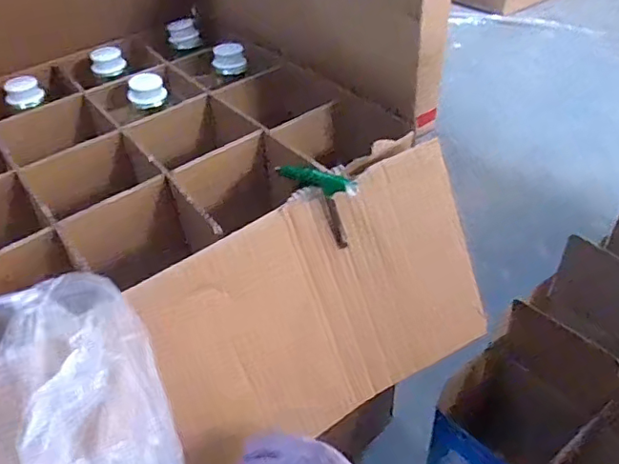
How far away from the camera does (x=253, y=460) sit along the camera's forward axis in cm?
40.7

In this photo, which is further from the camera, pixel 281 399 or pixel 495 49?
pixel 495 49

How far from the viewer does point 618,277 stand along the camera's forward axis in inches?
28.06

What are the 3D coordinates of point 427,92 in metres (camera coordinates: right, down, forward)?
(0.316, -0.372, 1.458)

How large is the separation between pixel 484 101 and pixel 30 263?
1.78 meters

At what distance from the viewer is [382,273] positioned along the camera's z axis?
0.53 m

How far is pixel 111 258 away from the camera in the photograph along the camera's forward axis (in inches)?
20.33

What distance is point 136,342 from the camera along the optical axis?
36.3cm

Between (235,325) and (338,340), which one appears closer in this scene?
(235,325)

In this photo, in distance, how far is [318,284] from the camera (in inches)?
19.87

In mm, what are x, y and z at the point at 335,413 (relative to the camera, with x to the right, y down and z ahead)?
(25, 179, 538)

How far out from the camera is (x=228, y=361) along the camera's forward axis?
468mm

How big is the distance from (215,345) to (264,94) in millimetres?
338

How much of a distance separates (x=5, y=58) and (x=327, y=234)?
56.3 cm

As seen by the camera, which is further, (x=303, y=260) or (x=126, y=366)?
(x=303, y=260)

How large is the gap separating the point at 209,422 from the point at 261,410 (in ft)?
0.17

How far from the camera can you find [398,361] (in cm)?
56.0

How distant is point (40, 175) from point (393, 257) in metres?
0.37

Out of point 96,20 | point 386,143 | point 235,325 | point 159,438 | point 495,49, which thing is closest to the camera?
point 159,438

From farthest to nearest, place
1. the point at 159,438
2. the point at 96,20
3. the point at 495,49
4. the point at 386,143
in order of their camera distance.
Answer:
the point at 495,49
the point at 96,20
the point at 386,143
the point at 159,438

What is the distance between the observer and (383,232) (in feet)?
1.71

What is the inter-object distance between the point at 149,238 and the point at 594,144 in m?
1.37

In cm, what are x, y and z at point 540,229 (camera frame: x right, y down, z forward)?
(58.2, -0.7, 138.3)
